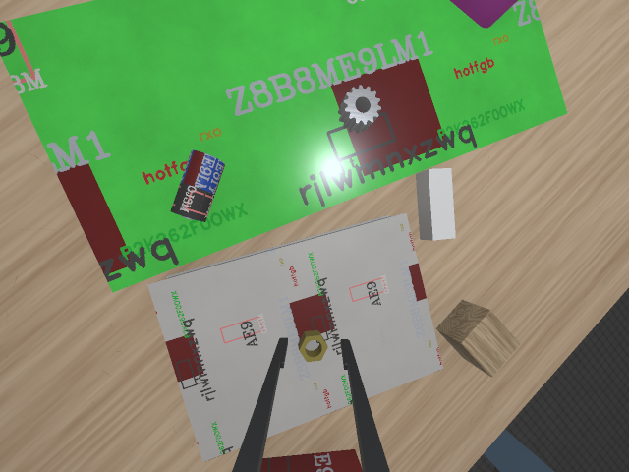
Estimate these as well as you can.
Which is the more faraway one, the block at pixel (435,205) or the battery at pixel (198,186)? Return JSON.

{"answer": "block"}

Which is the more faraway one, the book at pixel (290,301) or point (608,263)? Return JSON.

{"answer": "point (608,263)"}

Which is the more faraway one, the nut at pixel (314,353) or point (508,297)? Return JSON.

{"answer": "point (508,297)"}

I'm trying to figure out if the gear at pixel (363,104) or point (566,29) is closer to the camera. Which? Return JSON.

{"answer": "gear at pixel (363,104)"}

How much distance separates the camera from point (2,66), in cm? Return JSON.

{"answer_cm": 18.8}

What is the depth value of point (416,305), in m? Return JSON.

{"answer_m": 0.211}

